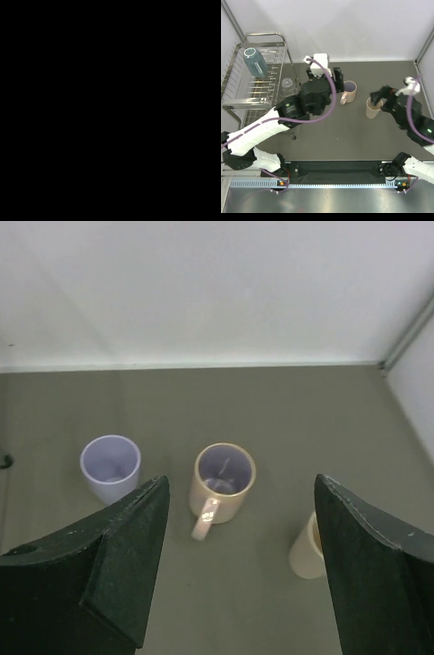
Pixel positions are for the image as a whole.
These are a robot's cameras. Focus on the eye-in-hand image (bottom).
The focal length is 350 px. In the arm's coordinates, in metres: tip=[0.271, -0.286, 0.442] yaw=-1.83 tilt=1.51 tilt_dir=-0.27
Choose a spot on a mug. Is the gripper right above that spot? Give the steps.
Mug: at (223, 481)
Spot straight below the gripper: (167, 631)
Gap right in the image ≈ 0.060 m
Gap up in the image ≈ 0.216 m
Image right, in the arm's axes = (cos(yaw), sin(yaw)) = (cos(-1.83), sin(-1.83)) = (-0.256, -0.967)
Image up, in the arm's axes = (-sin(yaw), cos(yaw)) = (0.967, -0.256)
Move = gap right * image right + gap up * image up = 0.060 * (-0.256, -0.967) + 0.216 * (0.967, -0.256) = (0.194, -0.113) m
Target = tip + move = (0.271, -0.286) + (0.194, -0.113) = (0.465, -0.399) m
Length of the move = sqrt(0.194^2 + (-0.113)^2) = 0.225 m
Lined up (within 0.02 m)? 0.225 >= 0.02, so no
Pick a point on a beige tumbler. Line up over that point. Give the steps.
Beige tumbler: at (307, 549)
Spot straight below the gripper: (167, 631)
Gap right in the image ≈ 0.168 m
Gap up in the image ≈ 0.094 m
Image right, in the arm's axes = (cos(yaw), sin(yaw)) = (cos(-1.83), sin(-1.83)) = (-0.256, -0.967)
Image up, in the arm's axes = (-sin(yaw), cos(yaw)) = (0.967, -0.256)
Move = gap right * image right + gap up * image up = 0.168 * (-0.256, -0.967) + 0.094 * (0.967, -0.256) = (0.048, -0.187) m
Target = tip + move = (0.271, -0.286) + (0.048, -0.187) = (0.319, -0.473) m
Length of the move = sqrt(0.048^2 + (-0.187)^2) = 0.193 m
Lined up to begin with (within 0.02 m)? 0.193 >= 0.02, so no
